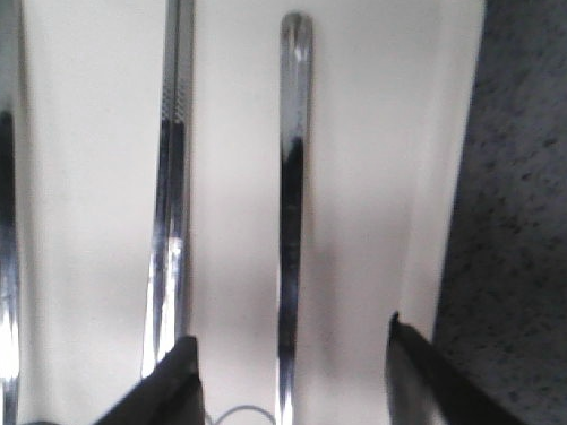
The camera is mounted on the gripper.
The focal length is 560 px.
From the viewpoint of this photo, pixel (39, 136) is 17.4 cm away.
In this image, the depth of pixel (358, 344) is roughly 17.8 cm.
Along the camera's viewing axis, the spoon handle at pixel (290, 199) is 17.4 cm out.
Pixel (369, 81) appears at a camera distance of 17.3 cm.
